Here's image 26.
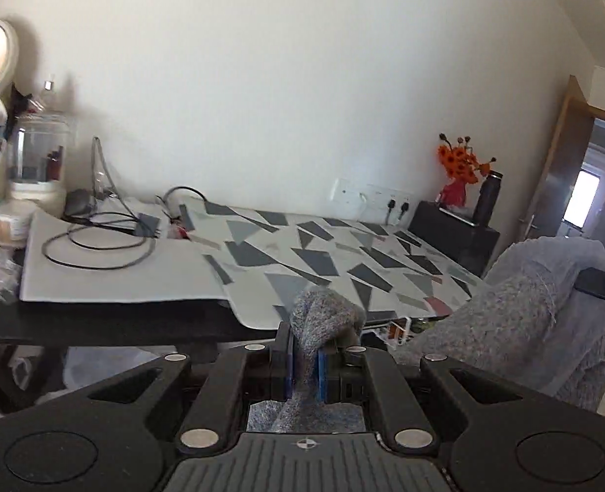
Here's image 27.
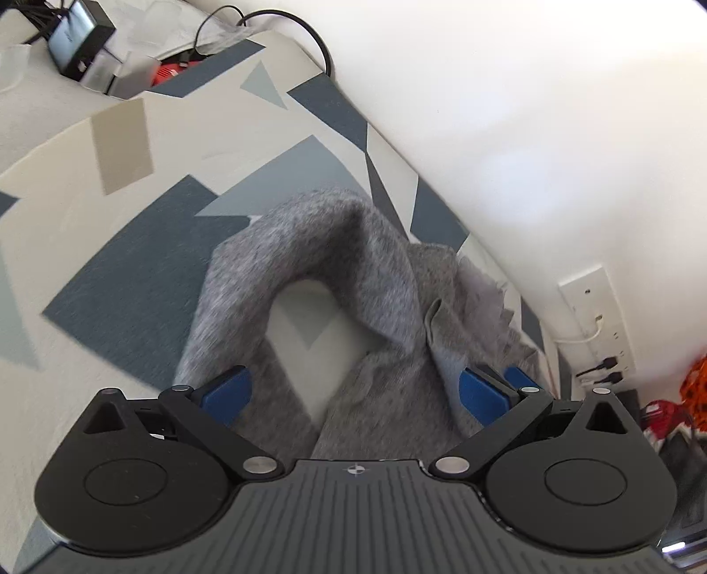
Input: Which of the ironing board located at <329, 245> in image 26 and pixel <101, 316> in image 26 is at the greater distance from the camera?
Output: The ironing board located at <329, 245> in image 26 is deeper.
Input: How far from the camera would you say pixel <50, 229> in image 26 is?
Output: I'd say 56.0 centimetres.
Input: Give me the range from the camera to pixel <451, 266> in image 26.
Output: About 123.9 centimetres.
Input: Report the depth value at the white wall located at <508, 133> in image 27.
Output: Roughly 35.4 centimetres.
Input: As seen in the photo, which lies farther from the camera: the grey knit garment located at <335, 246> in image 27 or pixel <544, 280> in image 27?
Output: That's pixel <544, 280> in image 27.
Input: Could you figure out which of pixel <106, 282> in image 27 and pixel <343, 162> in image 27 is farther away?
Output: Pixel <343, 162> in image 27 is further.
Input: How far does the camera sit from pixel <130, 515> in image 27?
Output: Maybe 3.7 centimetres.
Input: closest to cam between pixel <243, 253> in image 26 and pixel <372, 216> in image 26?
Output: Pixel <243, 253> in image 26 is closer to the camera.
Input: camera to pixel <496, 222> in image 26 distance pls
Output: Roughly 204.4 centimetres.
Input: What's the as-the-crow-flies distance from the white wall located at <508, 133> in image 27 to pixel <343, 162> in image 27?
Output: approx 23.3 centimetres
